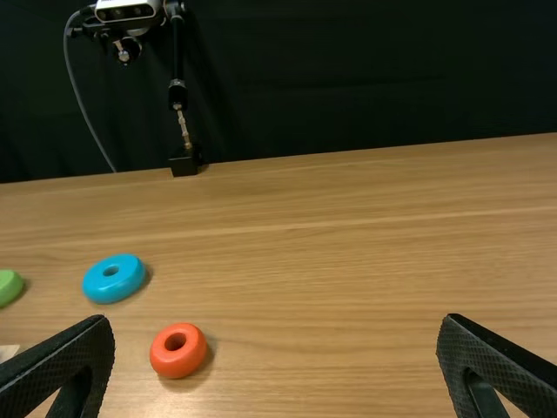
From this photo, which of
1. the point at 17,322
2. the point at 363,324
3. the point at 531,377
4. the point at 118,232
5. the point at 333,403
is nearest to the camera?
the point at 531,377

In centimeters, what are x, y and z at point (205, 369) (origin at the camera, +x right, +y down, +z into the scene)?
(-5.3, 12.5, 26.3)

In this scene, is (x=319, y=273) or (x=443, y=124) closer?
(x=319, y=273)

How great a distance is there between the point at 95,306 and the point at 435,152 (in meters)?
0.54

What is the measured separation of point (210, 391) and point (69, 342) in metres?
0.20

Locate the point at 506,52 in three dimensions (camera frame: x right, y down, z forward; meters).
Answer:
(0.418, -0.283, 0.597)

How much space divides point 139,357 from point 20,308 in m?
0.17

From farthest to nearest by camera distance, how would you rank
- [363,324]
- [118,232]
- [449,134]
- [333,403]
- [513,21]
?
[449,134] → [513,21] → [118,232] → [363,324] → [333,403]

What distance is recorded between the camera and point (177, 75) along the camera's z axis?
1.992 feet

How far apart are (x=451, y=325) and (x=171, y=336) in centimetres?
23.6

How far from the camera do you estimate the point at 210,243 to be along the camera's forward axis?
41.2 centimetres

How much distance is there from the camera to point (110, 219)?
19.63 inches

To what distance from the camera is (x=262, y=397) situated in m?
0.24

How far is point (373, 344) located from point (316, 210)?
214 mm

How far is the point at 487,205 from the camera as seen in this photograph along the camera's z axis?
0.41m

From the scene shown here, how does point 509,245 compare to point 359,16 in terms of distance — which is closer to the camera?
point 509,245

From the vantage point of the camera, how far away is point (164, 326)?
12.10 inches

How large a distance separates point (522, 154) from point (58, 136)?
2.984 feet

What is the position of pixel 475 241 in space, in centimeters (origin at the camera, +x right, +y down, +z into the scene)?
(21.3, 3.3, 35.3)

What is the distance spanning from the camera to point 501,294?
0.29 metres

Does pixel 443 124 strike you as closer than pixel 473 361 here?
No

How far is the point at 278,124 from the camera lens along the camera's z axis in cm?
71.9

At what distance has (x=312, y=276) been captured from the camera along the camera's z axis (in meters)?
0.34
